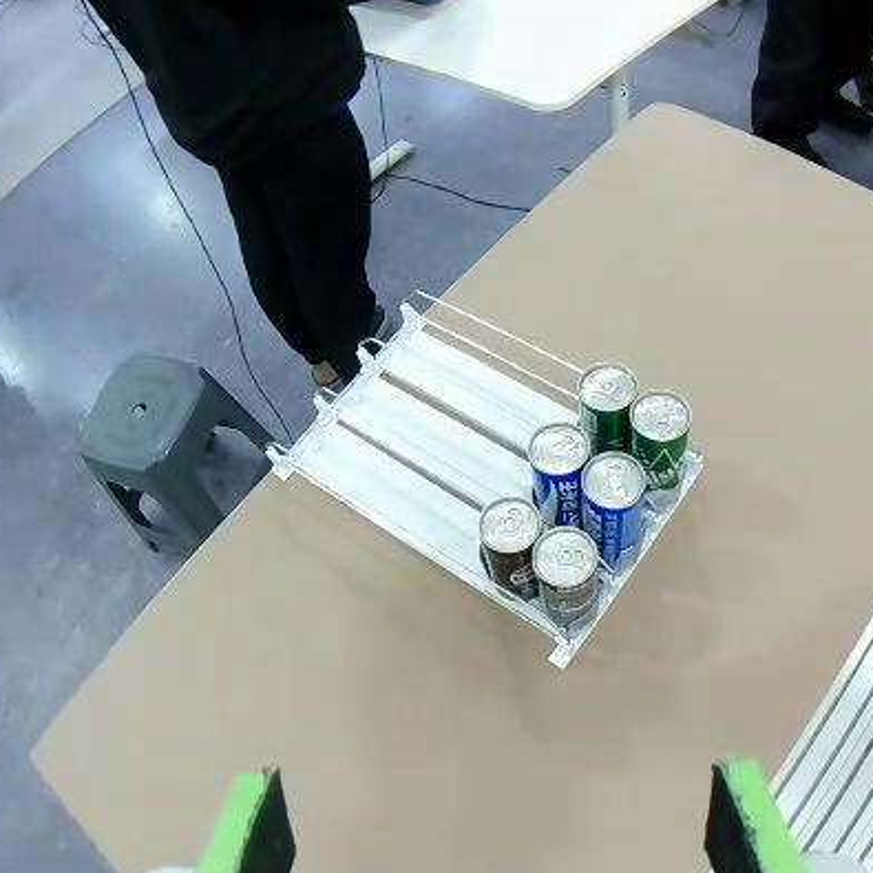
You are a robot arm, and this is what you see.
Estimate the black-and-silver can at x=564, y=558's real width, not how big it looks in the image. Roughly is fine. 5 cm
Next: the grey stool at x=160, y=405 or the black-and-silver can at x=564, y=558, which is closer to the camera? The black-and-silver can
